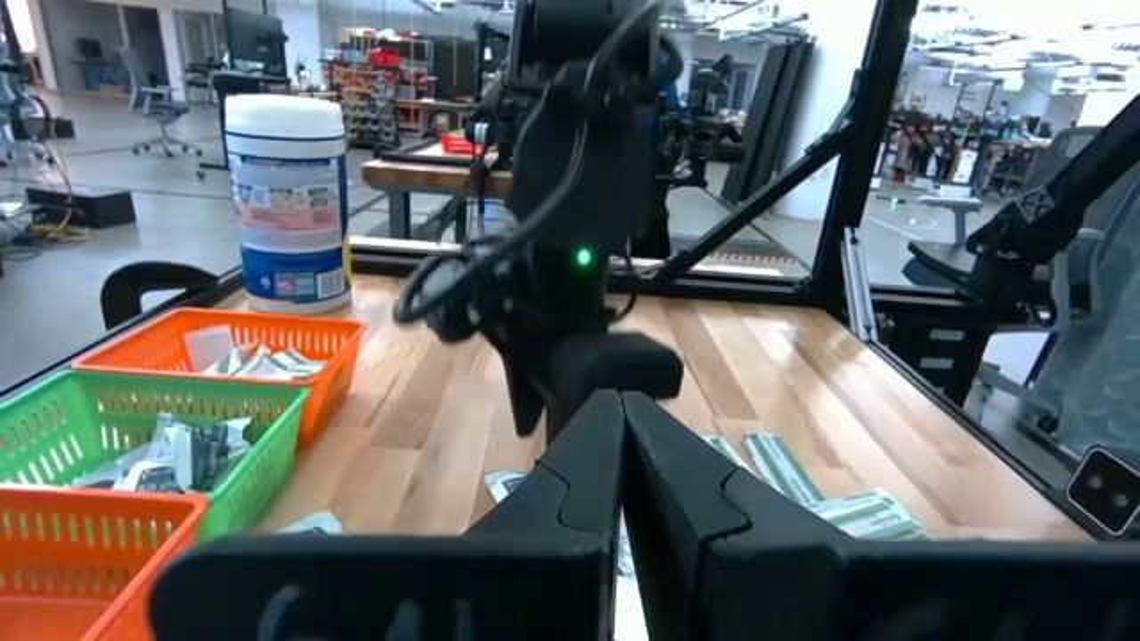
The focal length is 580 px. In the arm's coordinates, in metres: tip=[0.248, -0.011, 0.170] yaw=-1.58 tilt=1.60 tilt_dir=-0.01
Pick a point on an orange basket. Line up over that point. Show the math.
Orange basket: at (89, 540)
Spot straight below the gripper: below the image
Gap right in the image ≈ -0.222 m
Gap up in the image ≈ 0.119 m
Image right, in the arm's axes = (cos(yaw), sin(yaw)) = (cos(-1.58), sin(-1.58)) = (-0.009, -1.000)
Image up, in the arm's axes = (-sin(yaw), cos(yaw)) = (1.000, -0.009)
Move = gap right · image right + gap up · image up = -0.222 · (-0.009, -1.000) + 0.119 · (1.000, -0.009) = (0.121, 0.221) m
New position = tip + move = (0.248, -0.011) + (0.121, 0.221) = (0.369, 0.210) m
Length of the move = √(0.121² + 0.221²) = 0.252 m
Lined up already (within 0.02 m)? 0.252 ≥ 0.02, so no
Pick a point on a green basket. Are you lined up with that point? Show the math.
Green basket: at (77, 419)
Spot straight below the gripper: below the image
Gap right in the image ≈ -0.314 m
Gap up in the image ≈ 0.225 m
Image right, in the arm's axes = (cos(yaw), sin(yaw)) = (cos(-1.58), sin(-1.58)) = (-0.009, -1.000)
Image up, in the arm's axes = (-sin(yaw), cos(yaw)) = (1.000, -0.009)
Move = gap right · image right + gap up · image up = -0.314 · (-0.009, -1.000) + 0.225 · (1.000, -0.009) = (0.228, 0.312) m
New position = tip + move = (0.248, -0.011) + (0.228, 0.312) = (0.476, 0.301) m
Length of the move = √(0.228² + 0.312²) = 0.386 m
Lined up (within 0.02 m)? 0.386 ≥ 0.02, so no
